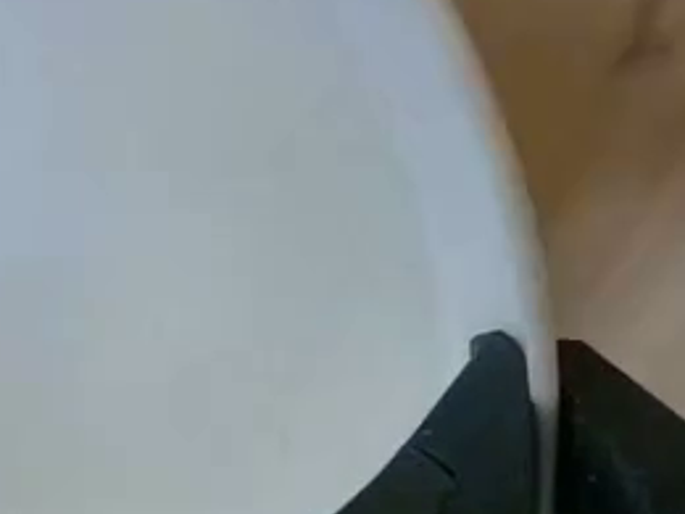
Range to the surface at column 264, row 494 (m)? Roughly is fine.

0.16 m

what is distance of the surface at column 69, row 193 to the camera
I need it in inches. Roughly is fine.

6 in

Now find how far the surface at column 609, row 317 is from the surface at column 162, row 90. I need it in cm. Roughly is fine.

8 cm

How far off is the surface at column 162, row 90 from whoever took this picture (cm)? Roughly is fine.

14 cm

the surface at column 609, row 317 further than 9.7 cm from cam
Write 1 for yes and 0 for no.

1

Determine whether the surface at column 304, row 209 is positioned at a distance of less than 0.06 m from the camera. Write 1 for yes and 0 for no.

0

